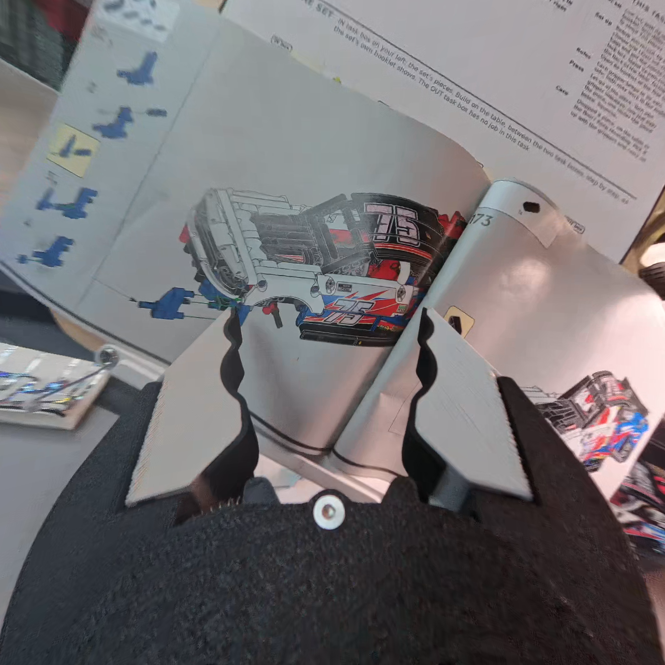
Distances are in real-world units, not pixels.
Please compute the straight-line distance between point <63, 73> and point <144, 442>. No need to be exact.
554 centimeters

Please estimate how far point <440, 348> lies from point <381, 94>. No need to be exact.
16 centimeters

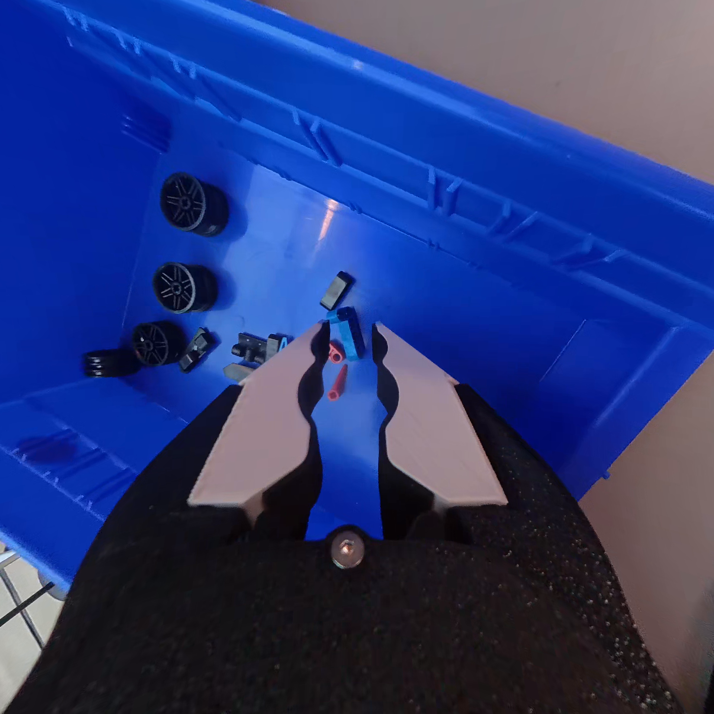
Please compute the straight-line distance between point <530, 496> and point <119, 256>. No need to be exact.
25 centimeters

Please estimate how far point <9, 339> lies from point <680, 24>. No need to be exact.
35 centimeters

